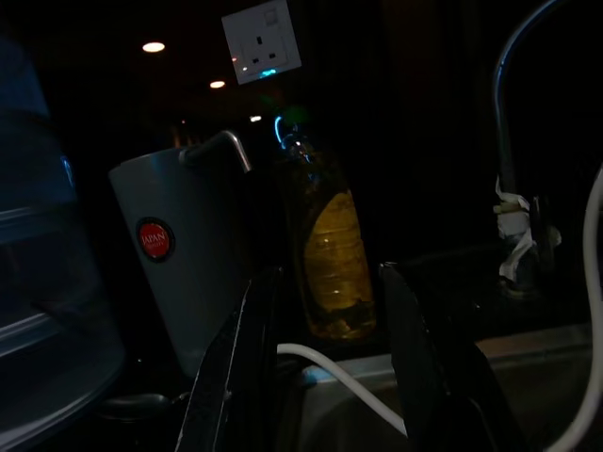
Tell me how far into the scene point (191, 240) sits, measured from the camera. [millimeters] about 377 millimetres
Is a yellow oil bottle in the frame? (yes/no) yes
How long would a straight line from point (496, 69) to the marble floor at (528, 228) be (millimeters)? The camera can't see the marble floor from here.
Is it point (427, 32) or point (412, 429) that's farther from the camera? point (427, 32)
